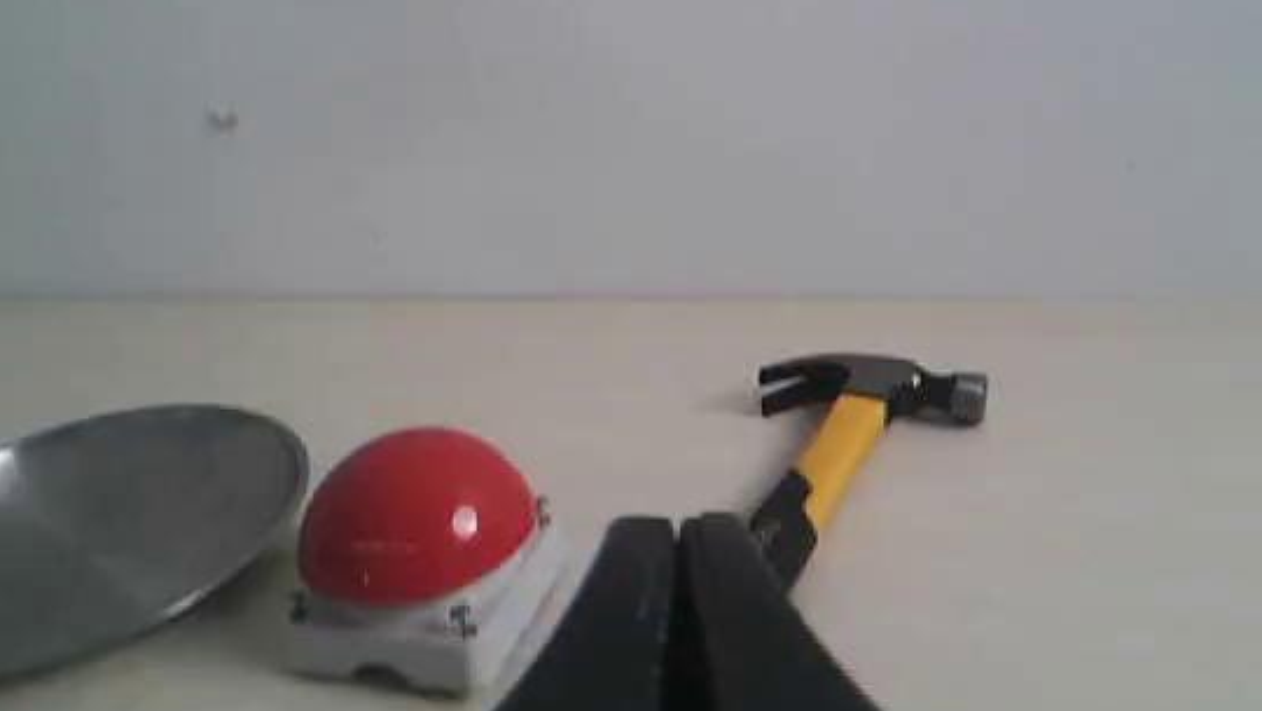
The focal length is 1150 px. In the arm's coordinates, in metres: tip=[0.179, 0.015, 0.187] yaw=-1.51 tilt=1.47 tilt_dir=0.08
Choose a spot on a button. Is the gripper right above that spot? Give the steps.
Button: pixel (417, 518)
Spot straight below the gripper: below the image
Error right in the image ≈ -0.105 m
Error up in the image ≈ 0.249 m
Image right, in the arm's axes = (cos(yaw), sin(yaw)) = (cos(-1.51), sin(-1.51)) = (0.061, -0.998)
Image up, in the arm's axes = (-sin(yaw), cos(yaw)) = (0.998, 0.061)
Move = error right * image right + error up * image up = -0.105 * (0.061, -0.998) + 0.249 * (0.998, 0.061) = (0.242, 0.120) m
Target = tip + move = (0.179, 0.015) + (0.242, 0.120) = (0.421, 0.135) m
Distance to move = sqrt(0.242^2 + 0.120^2) = 0.270 m
Lined up (within 0.02 m)? 0.270 >= 0.02, so no
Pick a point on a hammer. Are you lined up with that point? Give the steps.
Hammer: pixel (849, 443)
Spot straight below the gripper: below the image
Error right in the image ≈ 0.067 m
Error up in the image ≈ 0.340 m
Image right, in the arm's axes = (cos(yaw), sin(yaw)) = (cos(-1.51), sin(-1.51)) = (0.061, -0.998)
Image up, in the arm's axes = (-sin(yaw), cos(yaw)) = (0.998, 0.061)
Move = error right * image right + error up * image up = 0.067 * (0.061, -0.998) + 0.340 * (0.998, 0.061) = (0.343, -0.046) m
Target = tip + move = (0.179, 0.015) + (0.343, -0.046) = (0.522, -0.031) m
Distance to move = sqrt(0.343^2 + (-0.046)^2) = 0.346 m
Lined up (within 0.02 m)? 0.346 >= 0.02, so no
